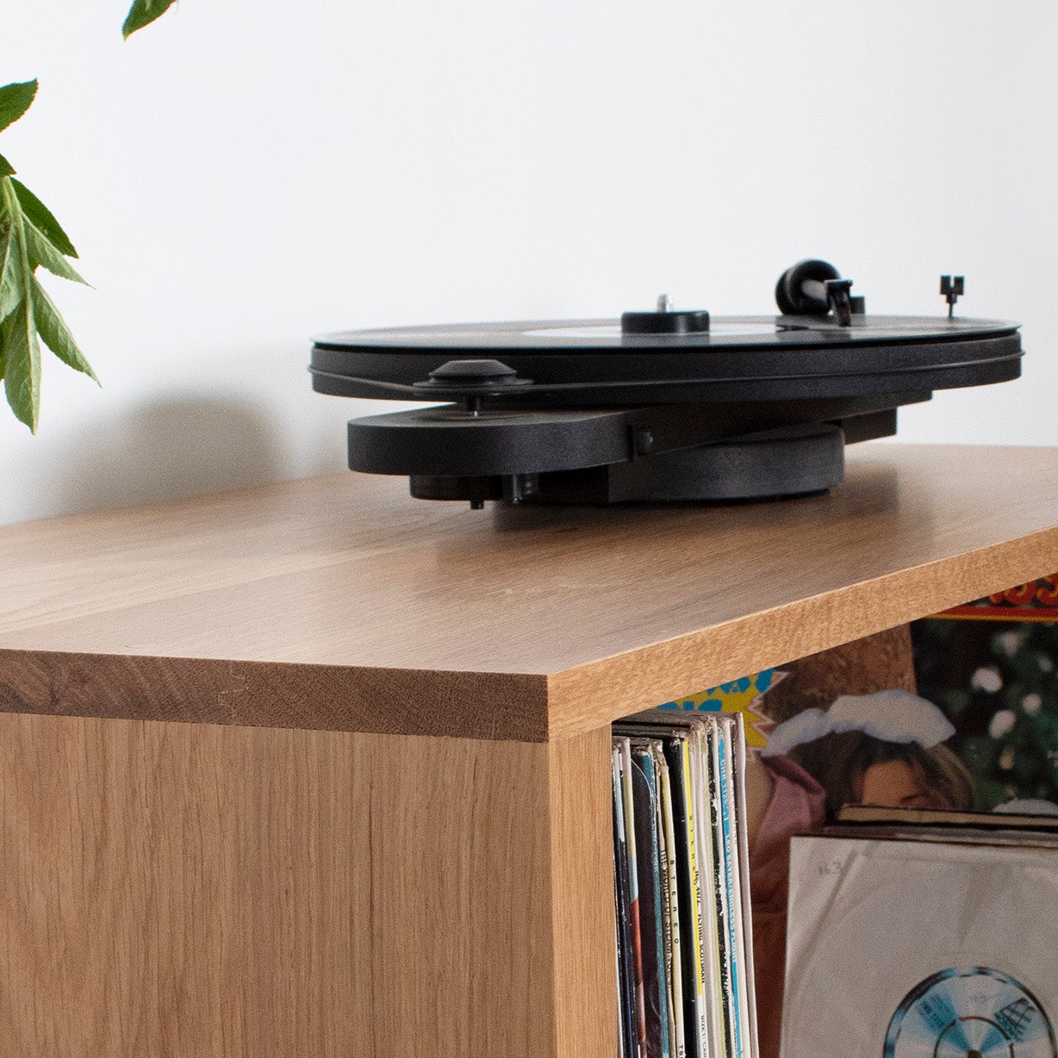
Q: Depth check: which is nearer the camera, the black turntable or the white paper record sleeve located at <977, 1044>?
A: the black turntable
